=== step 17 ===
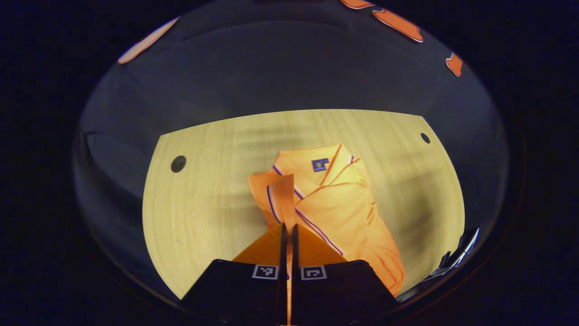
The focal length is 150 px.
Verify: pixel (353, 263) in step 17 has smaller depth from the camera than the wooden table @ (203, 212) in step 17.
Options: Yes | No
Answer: Yes
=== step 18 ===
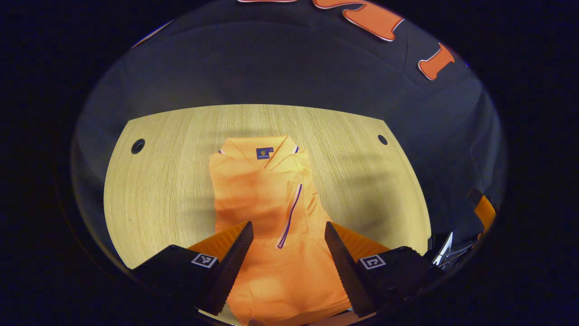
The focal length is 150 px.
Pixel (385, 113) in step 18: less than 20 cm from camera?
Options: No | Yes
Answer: No
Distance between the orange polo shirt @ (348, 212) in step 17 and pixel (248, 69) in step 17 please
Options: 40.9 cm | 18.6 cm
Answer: 40.9 cm
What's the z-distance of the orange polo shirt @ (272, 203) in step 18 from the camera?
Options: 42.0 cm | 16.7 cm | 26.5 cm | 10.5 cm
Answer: 26.5 cm
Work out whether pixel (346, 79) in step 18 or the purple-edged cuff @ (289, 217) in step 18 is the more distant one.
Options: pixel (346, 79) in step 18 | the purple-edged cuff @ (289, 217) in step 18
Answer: pixel (346, 79) in step 18
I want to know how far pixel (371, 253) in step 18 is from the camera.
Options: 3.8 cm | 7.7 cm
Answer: 7.7 cm
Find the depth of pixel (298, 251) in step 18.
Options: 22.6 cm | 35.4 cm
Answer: 22.6 cm
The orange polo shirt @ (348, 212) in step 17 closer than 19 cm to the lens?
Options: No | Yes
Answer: No
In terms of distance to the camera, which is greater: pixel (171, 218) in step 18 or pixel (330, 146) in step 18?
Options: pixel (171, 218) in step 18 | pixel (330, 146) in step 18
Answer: pixel (330, 146) in step 18
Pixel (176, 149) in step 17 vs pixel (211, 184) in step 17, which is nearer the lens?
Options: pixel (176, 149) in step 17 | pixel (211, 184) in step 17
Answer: pixel (211, 184) in step 17
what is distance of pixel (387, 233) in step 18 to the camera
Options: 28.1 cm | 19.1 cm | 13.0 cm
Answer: 28.1 cm
